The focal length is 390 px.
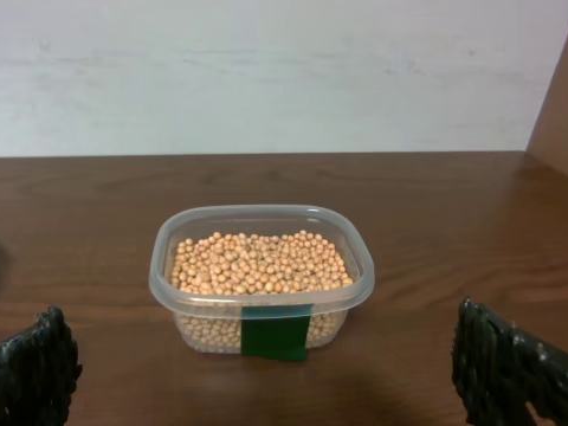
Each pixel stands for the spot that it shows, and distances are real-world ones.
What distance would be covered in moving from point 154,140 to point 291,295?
0.424m

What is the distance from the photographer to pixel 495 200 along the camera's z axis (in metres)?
0.531

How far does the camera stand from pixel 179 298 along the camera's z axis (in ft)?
0.787

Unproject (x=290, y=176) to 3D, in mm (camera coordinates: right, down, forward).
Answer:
(8, -52, 552)

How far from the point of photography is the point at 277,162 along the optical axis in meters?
0.594

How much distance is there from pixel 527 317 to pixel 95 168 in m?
0.549

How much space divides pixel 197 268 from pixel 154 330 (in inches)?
2.55

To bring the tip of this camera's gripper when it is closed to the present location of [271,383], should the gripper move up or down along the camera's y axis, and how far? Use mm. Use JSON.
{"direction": "down", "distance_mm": 86}

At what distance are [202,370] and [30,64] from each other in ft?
1.578

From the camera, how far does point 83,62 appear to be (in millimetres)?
505

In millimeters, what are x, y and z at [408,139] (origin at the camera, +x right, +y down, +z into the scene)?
(207, -124, 659)

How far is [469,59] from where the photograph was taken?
60.7cm

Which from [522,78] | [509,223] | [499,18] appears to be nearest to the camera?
[509,223]

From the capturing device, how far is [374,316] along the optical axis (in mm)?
334

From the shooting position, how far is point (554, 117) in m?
0.652

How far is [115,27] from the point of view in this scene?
49.2 centimetres

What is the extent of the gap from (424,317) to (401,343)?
0.040m

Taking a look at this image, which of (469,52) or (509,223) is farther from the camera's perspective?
(469,52)

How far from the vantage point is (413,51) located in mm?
585

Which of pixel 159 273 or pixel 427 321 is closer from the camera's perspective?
pixel 159 273

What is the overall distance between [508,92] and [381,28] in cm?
25.1

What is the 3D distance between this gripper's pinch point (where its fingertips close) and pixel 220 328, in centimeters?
17.8

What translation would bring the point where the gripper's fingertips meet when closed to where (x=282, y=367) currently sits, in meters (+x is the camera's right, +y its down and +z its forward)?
(0.006, 0.079, 0.188)

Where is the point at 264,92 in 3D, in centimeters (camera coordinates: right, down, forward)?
(-3.0, -18.0, 57.4)

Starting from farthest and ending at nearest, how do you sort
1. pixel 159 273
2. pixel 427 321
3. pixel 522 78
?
pixel 522 78, pixel 427 321, pixel 159 273

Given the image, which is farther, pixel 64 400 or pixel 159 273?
pixel 159 273

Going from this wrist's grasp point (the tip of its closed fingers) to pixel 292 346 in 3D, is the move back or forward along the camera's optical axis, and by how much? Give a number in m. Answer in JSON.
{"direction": "forward", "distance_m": 0.191}
